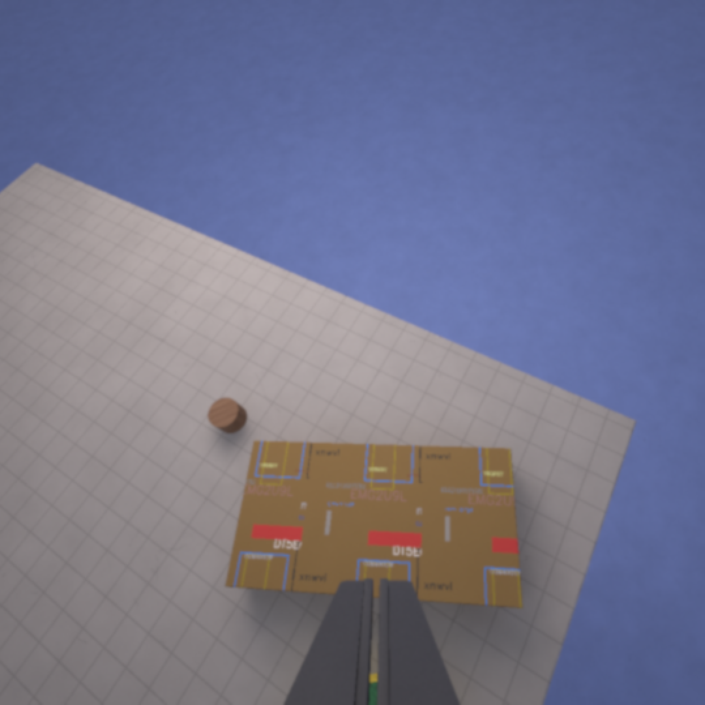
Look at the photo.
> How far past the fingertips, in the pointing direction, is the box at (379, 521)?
21.1 centimetres ahead.
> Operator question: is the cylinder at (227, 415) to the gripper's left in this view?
Yes
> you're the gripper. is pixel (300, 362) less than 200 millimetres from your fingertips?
No
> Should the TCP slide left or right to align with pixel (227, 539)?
My answer: left.
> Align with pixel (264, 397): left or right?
Confirmed: left.
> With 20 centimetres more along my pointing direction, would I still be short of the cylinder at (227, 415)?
Yes
